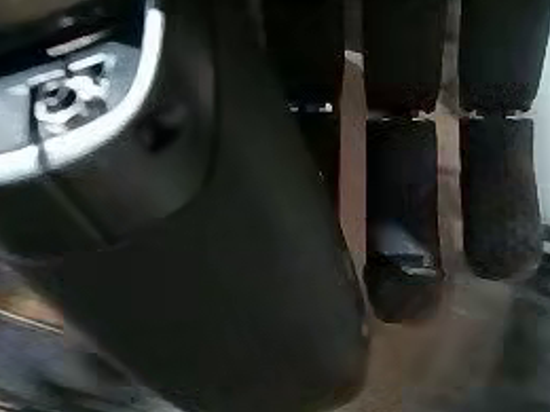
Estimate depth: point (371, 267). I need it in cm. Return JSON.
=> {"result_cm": 12.6}
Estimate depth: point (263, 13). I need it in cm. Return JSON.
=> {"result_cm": 11.7}
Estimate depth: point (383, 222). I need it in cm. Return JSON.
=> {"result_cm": 12.6}
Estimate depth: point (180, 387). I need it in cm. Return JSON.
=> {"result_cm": 8.4}
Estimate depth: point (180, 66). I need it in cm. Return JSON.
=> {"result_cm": 5.5}
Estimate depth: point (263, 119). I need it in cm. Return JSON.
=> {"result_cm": 6.6}
